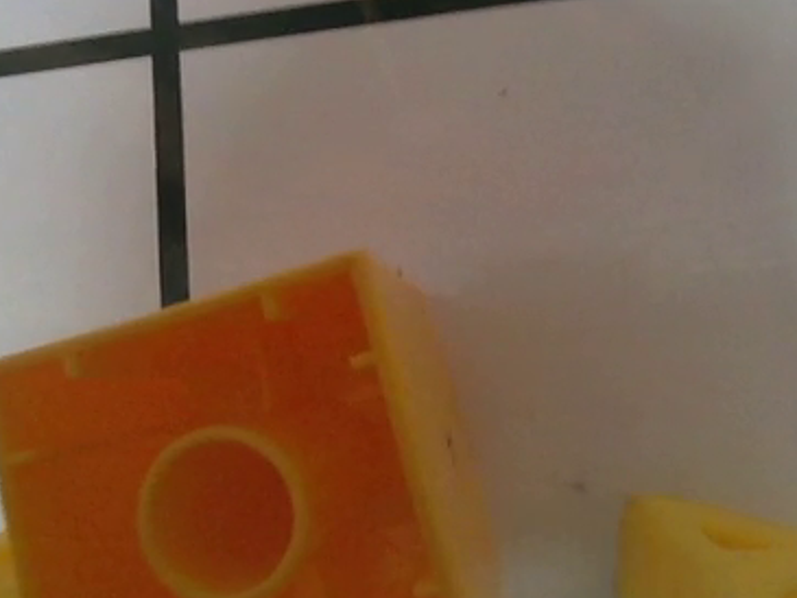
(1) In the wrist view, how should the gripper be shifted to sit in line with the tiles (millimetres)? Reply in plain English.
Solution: Roughly 24 millimetres right and 30 millimetres up.
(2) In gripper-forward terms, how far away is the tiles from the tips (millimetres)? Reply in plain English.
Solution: About 24 millimetres.
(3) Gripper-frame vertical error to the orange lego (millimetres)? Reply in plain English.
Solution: 20 millimetres up relative to the gripper axis.
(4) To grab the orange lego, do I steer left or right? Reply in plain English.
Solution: left
